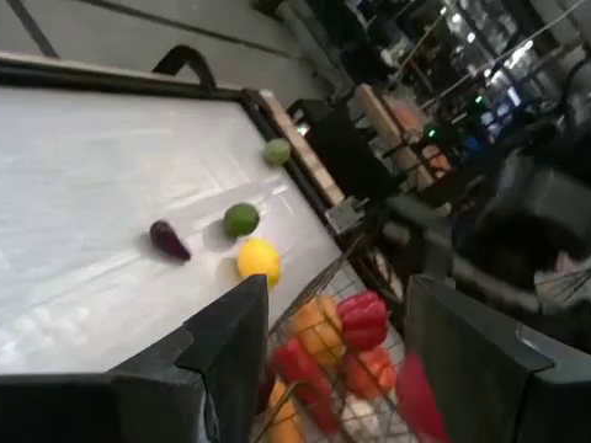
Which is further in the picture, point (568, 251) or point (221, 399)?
point (568, 251)

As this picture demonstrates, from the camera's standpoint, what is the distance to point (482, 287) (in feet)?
0.940

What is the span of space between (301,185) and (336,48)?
4.061m

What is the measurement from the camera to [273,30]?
4513 millimetres

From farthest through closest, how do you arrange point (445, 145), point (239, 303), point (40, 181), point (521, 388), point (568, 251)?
point (445, 145) → point (40, 181) → point (568, 251) → point (239, 303) → point (521, 388)

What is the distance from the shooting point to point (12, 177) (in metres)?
0.360

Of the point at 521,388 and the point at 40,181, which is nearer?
the point at 521,388

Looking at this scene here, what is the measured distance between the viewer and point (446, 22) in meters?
3.908

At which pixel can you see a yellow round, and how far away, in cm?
[257, 261], 49.9 cm

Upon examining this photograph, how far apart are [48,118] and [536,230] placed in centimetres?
46.7

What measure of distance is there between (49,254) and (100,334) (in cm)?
8.2

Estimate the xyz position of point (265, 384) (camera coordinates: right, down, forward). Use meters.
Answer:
(-0.028, 0.150, 0.366)

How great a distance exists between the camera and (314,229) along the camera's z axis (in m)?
0.746

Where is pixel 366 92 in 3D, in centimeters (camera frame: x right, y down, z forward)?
(36.8, -66.6, 206.6)

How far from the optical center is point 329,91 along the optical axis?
481.3 centimetres

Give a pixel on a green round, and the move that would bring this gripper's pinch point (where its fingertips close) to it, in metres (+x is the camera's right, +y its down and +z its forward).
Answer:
[239, 219], offset (-0.086, -0.022, 0.421)

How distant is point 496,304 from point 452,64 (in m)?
4.189

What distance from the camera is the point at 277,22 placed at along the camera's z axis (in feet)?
15.538

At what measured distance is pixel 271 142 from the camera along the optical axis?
75.4 cm
